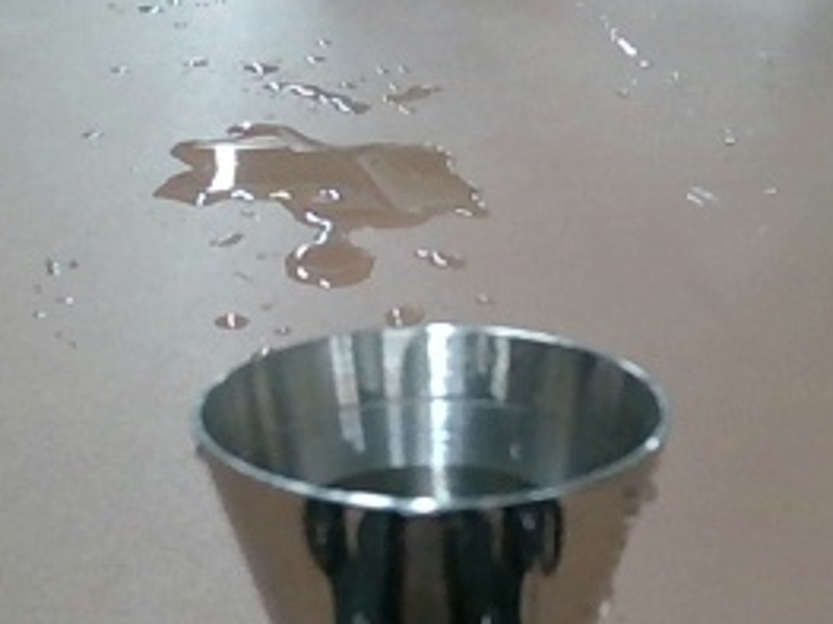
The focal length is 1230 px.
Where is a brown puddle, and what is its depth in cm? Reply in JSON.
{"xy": [372, 185], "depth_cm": 53.3}
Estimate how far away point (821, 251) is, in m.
0.490
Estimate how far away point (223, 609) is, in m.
0.281
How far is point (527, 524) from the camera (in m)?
0.101
